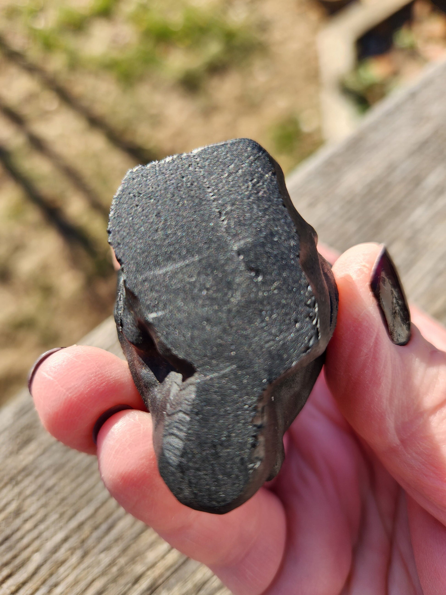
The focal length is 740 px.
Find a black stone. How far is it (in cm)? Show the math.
Pixel: (219, 314)
Edges: (210, 147), (228, 510)
Span in the image = sqrt((228 - 210)^2 + (510 - 147)^2) = 363 px
Real span ≈ 6.1 cm
Distance = focal length * real span / span in the image = 740 * 6.1 / 363 = 12.4 cm
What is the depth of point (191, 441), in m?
0.124
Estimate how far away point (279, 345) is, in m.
0.121
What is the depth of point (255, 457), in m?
0.124
